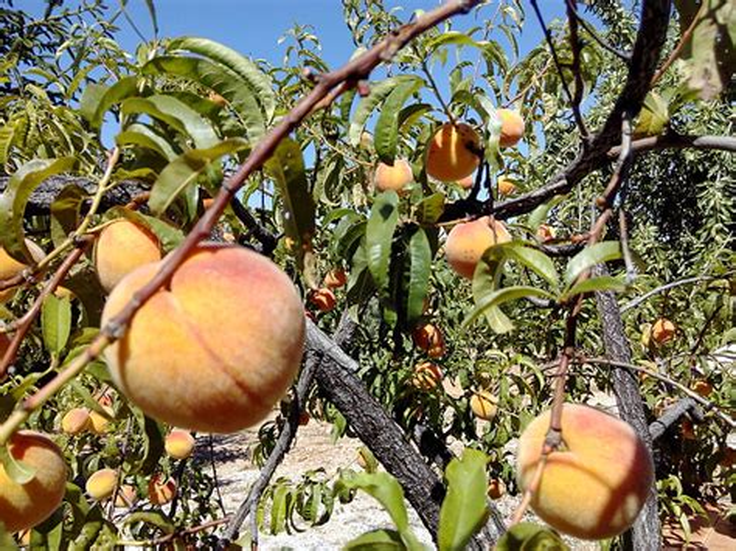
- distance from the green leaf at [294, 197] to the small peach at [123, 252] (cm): 15.7
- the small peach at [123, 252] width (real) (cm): 5.8
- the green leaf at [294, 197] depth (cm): 76.7
